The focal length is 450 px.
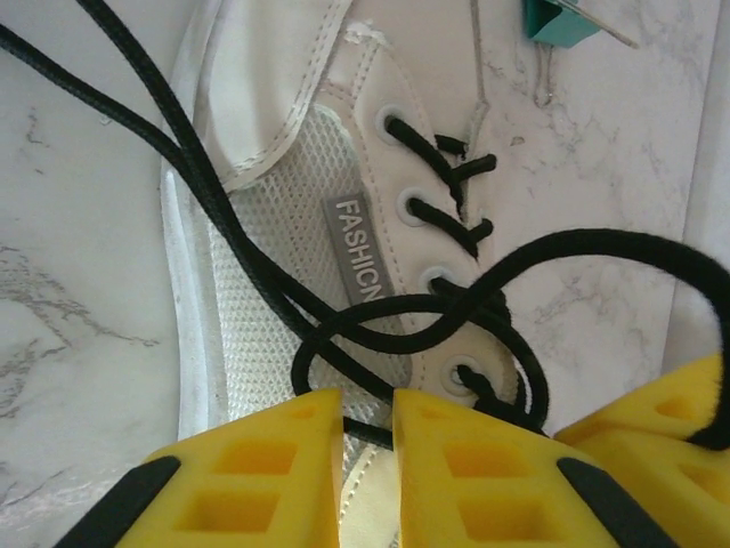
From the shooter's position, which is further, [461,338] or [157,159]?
[157,159]

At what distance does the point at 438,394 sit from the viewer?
0.10 meters

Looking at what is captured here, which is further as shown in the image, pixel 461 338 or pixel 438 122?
pixel 438 122

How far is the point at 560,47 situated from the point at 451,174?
21.3 cm

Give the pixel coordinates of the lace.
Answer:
[606, 238]

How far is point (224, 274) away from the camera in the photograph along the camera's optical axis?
0.342 ft

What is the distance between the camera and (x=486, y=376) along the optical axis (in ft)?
0.33

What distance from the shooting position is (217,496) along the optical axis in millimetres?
59

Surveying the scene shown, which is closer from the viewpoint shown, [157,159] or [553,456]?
[553,456]

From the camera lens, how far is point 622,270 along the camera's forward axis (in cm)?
39.4

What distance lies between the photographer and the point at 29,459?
0.11m

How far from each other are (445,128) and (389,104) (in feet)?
0.07

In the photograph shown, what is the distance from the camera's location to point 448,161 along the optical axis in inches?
4.53

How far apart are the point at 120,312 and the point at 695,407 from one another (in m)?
0.13

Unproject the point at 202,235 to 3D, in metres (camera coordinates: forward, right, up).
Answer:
(0.113, -0.041, 0.009)

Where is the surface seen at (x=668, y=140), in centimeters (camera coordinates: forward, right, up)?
(44.4, 30.7, 13.2)

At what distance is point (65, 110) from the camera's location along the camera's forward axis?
0.338ft

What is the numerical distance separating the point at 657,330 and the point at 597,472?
1.771 ft
